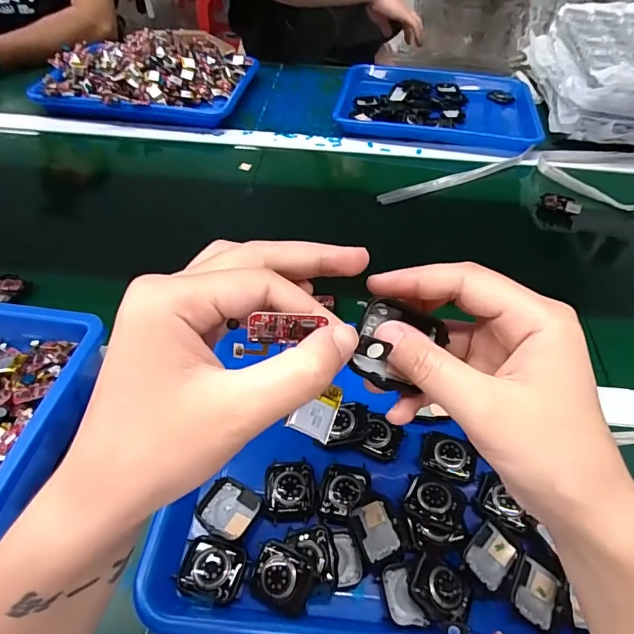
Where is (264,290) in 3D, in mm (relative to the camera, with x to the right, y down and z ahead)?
(-19, -10, 165)

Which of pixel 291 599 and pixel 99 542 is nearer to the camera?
pixel 99 542

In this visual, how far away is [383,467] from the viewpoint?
0.35m

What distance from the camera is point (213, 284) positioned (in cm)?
15.6

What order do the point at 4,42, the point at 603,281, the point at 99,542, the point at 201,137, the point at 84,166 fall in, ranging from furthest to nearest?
the point at 603,281 → the point at 84,166 → the point at 4,42 → the point at 201,137 → the point at 99,542

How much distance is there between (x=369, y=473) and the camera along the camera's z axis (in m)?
0.35

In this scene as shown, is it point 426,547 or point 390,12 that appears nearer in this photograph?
point 426,547

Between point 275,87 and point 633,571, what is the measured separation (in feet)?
2.94

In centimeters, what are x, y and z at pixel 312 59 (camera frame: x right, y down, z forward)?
(-0.9, -60.6, 108.3)

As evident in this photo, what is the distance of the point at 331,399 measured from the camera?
0.571 ft

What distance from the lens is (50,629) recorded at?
182mm

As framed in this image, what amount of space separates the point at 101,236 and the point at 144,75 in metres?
1.01

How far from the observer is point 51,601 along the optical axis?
172mm

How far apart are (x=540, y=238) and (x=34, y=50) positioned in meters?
1.68

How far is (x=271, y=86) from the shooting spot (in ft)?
2.84

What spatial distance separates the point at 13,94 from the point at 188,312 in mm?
1003

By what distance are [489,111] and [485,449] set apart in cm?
75.4

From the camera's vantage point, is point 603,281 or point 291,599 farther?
point 603,281

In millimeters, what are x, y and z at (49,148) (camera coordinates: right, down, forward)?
(-754, -476, 1334)

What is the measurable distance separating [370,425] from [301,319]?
225 millimetres

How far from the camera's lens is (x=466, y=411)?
0.18 metres

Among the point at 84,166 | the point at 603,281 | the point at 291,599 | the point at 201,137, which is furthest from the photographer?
the point at 603,281

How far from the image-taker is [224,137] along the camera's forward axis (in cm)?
72.0
